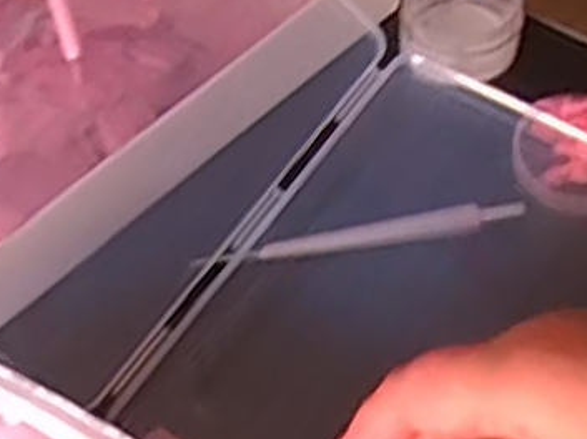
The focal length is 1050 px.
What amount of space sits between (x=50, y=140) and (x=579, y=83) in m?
0.237

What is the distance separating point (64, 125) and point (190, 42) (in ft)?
0.275

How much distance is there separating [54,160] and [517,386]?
207 millimetres

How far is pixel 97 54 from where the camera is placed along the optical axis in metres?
0.439

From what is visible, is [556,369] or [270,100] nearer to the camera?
[556,369]

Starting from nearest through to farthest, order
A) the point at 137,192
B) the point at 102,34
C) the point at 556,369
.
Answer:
1. the point at 556,369
2. the point at 137,192
3. the point at 102,34

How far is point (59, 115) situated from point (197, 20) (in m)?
0.095

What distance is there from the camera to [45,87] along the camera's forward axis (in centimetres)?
42.8

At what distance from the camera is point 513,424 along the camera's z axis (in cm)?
27.4

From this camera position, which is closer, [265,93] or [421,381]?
[421,381]

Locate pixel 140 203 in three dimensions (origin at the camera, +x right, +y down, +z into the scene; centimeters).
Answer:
(-5.9, -0.6, 40.3)

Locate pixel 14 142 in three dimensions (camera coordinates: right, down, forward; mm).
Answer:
(-109, -30, 408)

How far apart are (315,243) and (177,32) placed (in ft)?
0.427

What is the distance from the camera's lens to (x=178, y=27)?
0.473m

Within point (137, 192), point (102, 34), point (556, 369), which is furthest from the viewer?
point (102, 34)

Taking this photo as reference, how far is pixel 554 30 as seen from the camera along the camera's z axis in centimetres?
48.0

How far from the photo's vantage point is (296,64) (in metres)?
0.427

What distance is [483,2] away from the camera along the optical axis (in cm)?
47.4

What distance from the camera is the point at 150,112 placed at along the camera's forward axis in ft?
1.376

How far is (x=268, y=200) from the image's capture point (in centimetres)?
40.3

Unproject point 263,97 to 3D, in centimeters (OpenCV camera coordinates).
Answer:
(-1.2, -5.0, 42.7)

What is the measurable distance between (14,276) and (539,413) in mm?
192

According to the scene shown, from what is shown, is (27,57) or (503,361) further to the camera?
(27,57)
